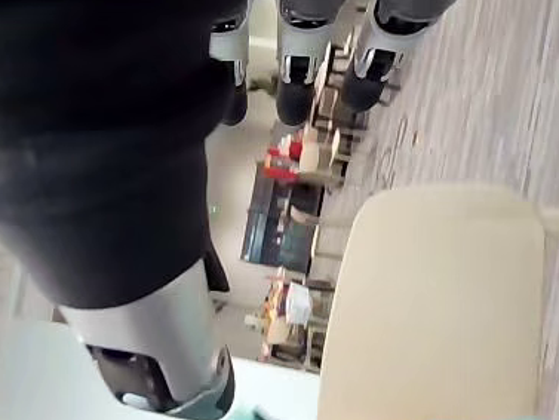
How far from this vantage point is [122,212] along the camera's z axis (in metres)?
0.057

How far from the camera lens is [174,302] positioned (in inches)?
3.28

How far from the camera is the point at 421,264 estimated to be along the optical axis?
47.1 cm

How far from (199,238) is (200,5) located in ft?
0.116

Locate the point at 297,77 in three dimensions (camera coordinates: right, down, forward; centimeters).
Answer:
(0.6, -4.8, 16.7)

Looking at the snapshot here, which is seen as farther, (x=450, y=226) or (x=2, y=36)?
(x=450, y=226)

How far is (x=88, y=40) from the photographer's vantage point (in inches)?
1.73

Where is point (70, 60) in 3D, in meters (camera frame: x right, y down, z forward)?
(-0.021, -0.015, 0.044)

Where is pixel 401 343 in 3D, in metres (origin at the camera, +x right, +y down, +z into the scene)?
(0.121, 0.135, 0.464)

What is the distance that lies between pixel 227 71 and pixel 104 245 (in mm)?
30

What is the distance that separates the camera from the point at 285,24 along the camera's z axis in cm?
14.0

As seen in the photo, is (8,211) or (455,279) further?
(455,279)

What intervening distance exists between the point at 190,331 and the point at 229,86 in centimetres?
5.4

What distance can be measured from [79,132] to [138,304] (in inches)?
1.53

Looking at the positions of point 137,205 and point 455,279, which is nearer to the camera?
point 137,205

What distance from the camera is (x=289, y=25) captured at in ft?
0.456

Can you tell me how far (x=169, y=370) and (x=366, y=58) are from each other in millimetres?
109

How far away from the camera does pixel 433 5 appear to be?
0.106 m

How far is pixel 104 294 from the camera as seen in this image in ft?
0.233

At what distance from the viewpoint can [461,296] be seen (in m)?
0.455
